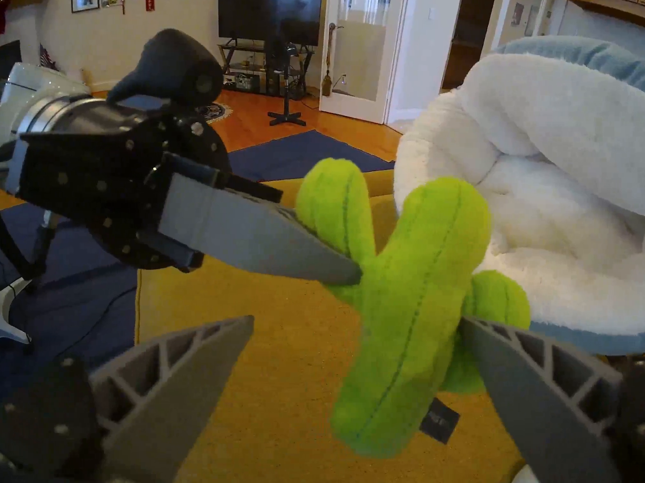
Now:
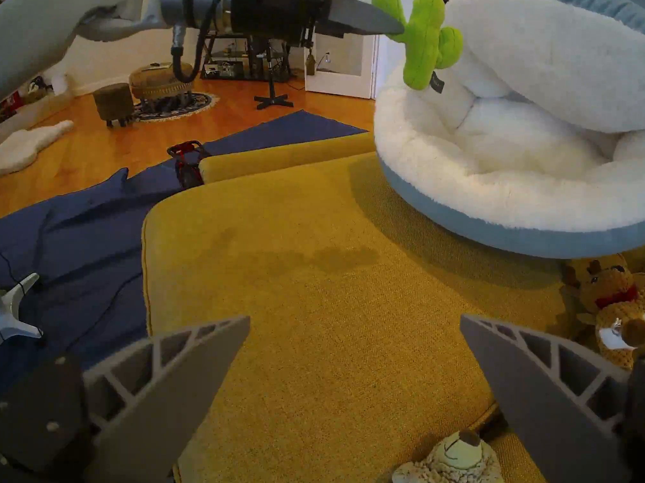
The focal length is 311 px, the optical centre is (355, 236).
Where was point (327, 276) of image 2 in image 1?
[334, 351]
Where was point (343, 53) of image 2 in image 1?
[359, 77]
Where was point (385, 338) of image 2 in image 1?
hidden
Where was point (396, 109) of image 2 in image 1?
[418, 163]
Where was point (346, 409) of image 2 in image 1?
out of view
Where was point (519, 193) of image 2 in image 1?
[550, 285]
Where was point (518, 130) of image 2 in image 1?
[544, 195]
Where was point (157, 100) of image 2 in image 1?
hidden
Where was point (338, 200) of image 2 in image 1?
hidden
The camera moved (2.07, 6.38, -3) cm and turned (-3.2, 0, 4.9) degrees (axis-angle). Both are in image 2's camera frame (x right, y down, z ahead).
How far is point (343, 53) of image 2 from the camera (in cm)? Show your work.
In image 1: (359, 77)
Lens distortion: too large to triangulate
Estimated depth ≈ 331.2 cm
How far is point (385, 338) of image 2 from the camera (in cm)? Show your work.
In image 1: hidden, so can't triangulate
Estimated depth ≈ 32.4 cm
